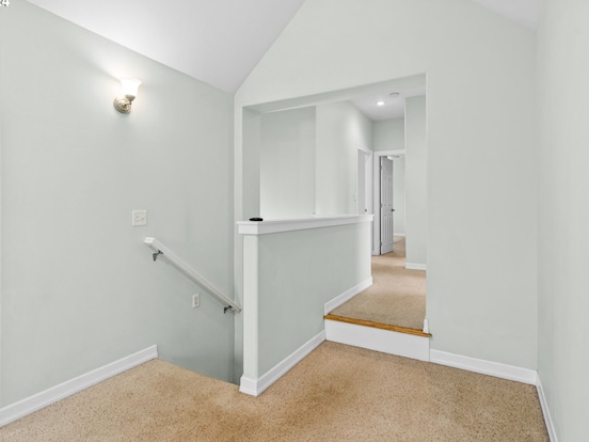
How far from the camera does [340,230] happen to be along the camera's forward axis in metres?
3.51

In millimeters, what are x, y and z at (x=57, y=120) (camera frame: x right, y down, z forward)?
(-1483, -631, 2211)

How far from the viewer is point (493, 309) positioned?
7.86 ft

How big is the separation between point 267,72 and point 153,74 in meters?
1.06

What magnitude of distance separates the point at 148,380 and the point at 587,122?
2746mm

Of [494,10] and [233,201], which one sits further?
[233,201]

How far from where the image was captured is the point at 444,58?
2535 mm

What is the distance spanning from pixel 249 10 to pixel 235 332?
3.05 meters

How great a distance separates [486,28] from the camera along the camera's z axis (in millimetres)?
2385

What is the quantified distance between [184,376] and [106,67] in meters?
2.25

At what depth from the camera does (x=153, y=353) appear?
9.31ft

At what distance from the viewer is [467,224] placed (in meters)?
2.47

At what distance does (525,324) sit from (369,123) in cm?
532

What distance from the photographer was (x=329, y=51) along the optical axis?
9.87 feet

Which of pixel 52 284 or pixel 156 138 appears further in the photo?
pixel 156 138

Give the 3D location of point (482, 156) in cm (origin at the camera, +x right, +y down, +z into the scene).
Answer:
(132, -45, 241)

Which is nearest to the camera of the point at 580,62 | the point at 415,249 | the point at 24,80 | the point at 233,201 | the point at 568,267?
the point at 580,62

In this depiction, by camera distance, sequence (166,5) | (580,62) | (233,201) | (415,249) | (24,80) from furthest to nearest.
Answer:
1. (415,249)
2. (233,201)
3. (166,5)
4. (24,80)
5. (580,62)

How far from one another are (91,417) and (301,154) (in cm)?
398

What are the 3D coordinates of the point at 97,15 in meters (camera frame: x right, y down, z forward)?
(-1.30, -1.35, 2.32)

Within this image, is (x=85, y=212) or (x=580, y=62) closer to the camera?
(x=580, y=62)

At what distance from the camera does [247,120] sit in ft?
12.0

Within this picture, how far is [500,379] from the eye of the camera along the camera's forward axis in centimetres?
234
